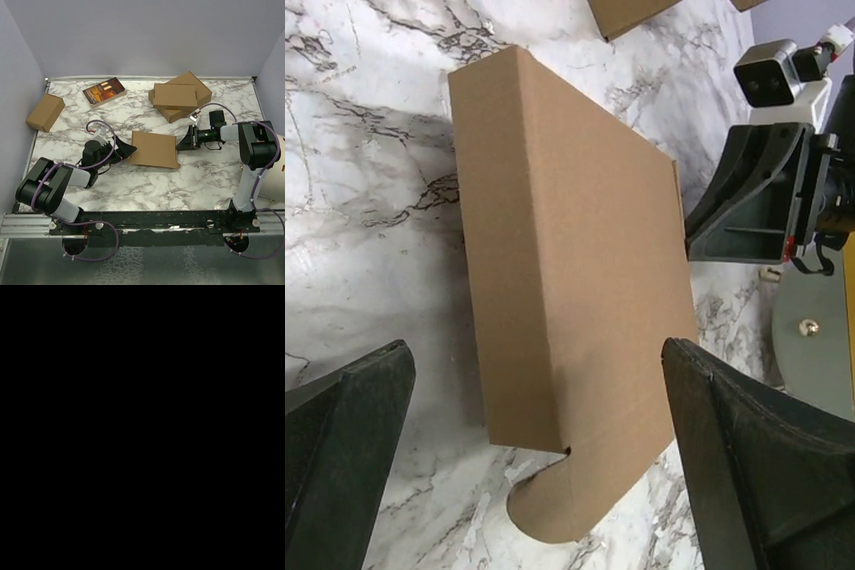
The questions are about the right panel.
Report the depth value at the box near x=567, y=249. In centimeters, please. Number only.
16.6
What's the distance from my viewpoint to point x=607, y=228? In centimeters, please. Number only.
20.1
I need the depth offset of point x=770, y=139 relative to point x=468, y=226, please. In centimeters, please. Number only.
17.0
